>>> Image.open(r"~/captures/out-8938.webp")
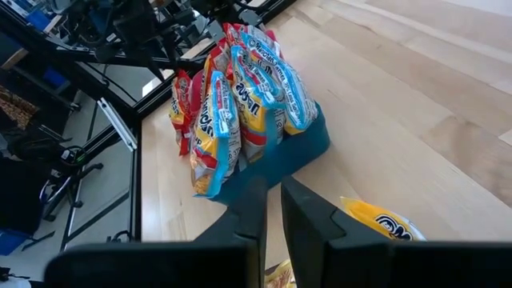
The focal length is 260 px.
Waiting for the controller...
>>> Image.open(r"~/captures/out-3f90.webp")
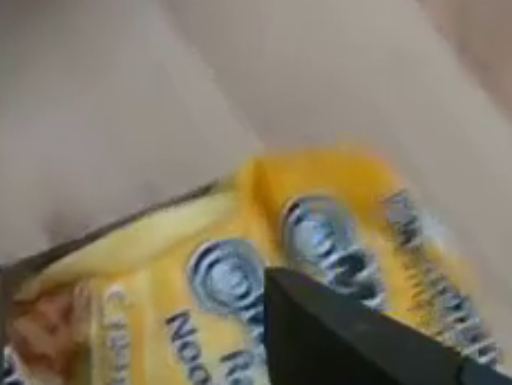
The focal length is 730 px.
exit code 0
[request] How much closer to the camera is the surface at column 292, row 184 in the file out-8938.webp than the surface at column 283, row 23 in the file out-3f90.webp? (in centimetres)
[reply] 22.7 centimetres
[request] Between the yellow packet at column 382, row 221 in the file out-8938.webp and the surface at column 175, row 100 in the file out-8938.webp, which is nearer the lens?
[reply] the yellow packet at column 382, row 221 in the file out-8938.webp
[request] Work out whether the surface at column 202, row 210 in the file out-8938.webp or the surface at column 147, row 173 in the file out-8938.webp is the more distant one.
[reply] the surface at column 147, row 173 in the file out-8938.webp
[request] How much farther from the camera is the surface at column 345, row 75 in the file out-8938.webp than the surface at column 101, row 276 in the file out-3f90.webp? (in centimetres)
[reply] 19.5 centimetres
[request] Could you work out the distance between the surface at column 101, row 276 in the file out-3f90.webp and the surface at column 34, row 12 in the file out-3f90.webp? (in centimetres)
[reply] 13.5 centimetres
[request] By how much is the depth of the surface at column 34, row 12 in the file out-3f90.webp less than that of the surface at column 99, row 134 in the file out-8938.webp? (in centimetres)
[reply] 46.4 centimetres
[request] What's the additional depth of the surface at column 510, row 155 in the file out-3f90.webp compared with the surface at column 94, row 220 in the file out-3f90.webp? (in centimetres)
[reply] 5.5 centimetres
